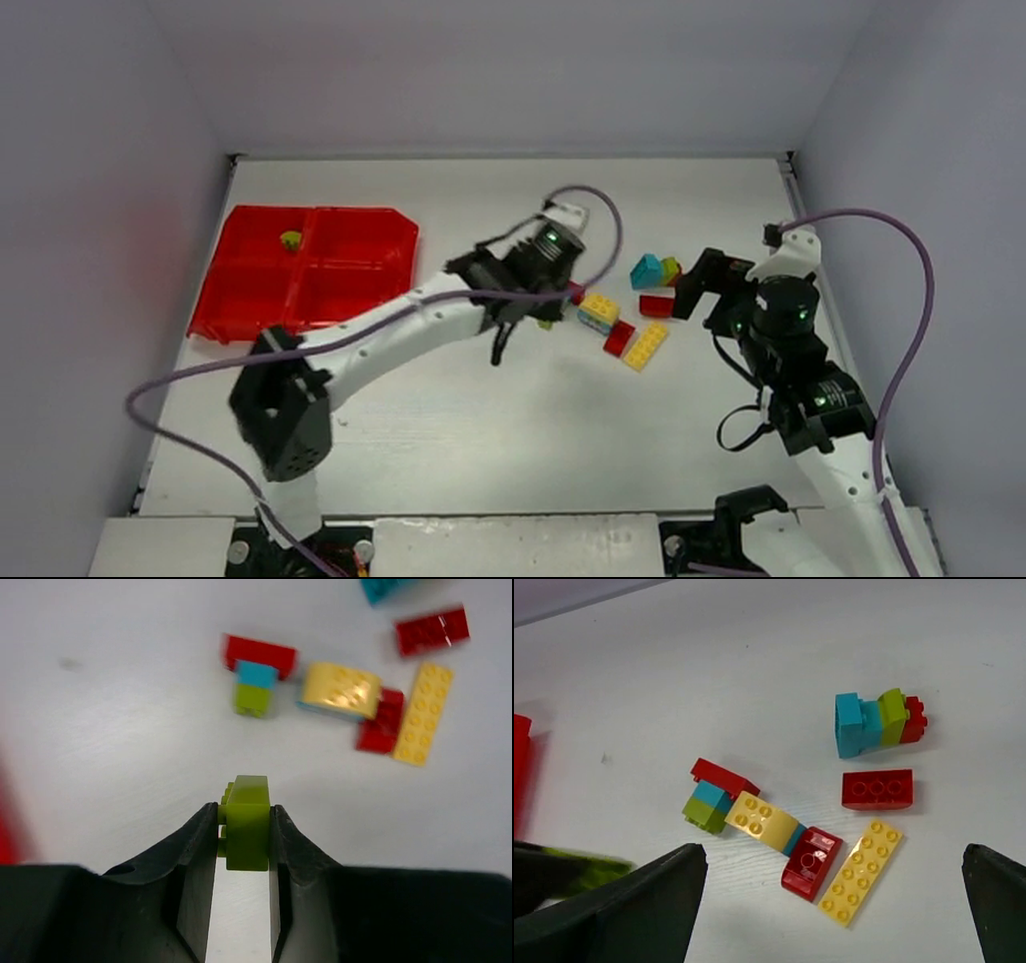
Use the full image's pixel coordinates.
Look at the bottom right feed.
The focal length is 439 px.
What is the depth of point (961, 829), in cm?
37.6
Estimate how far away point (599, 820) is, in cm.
48.2
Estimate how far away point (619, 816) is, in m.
0.477
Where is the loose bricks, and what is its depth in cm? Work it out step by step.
Pixel: (861, 872)
Endpoints: (831, 918), (889, 826)
Size in the image = √((889 − 831)² + (918 − 826)²) = 109 px
Actual size ≈ 9.3 cm
Distance from the camera = focal length × actual size / size in the image = 439 × 9.3 / 109 = 37.5 cm
